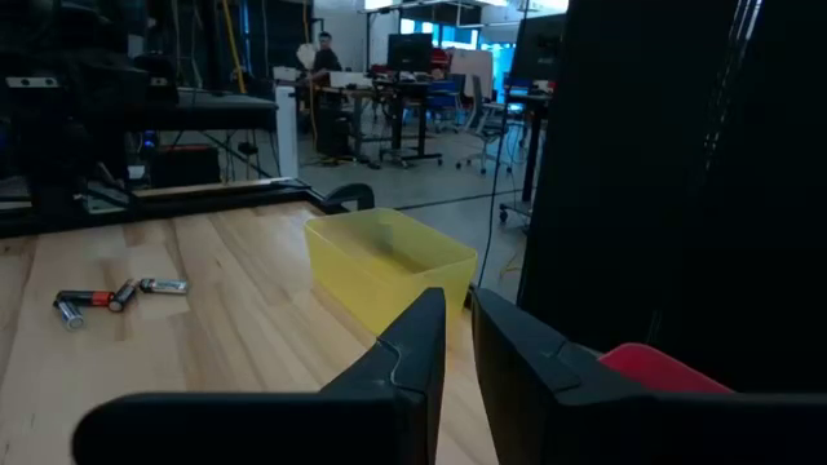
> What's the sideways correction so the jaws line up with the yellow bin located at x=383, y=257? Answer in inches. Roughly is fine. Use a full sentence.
The side offset from the fingertips to the yellow bin located at x=383, y=257 works out to 2 inches to the left.
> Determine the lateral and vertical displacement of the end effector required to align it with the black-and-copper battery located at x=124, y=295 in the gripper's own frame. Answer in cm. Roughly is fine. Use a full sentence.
The in-plane displacement from the gripper axis to the black-and-copper battery located at x=124, y=295 amounts to 31 centimeters to the left and 15 centimeters down.
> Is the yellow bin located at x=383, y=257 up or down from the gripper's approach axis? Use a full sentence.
For pointing at the yellow bin located at x=383, y=257, the required vertical shift in the end effector's frame is down.
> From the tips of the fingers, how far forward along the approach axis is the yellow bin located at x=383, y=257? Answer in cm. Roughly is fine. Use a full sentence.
The forward distance from the fingertips along the gripper's axis to the yellow bin located at x=383, y=257 is 40 centimeters.
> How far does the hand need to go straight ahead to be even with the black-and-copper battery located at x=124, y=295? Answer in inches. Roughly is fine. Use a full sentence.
Counting only the direction the gripper points, the black-and-copper battery located at x=124, y=295 is ahead of the jaw tips by 11 inches.
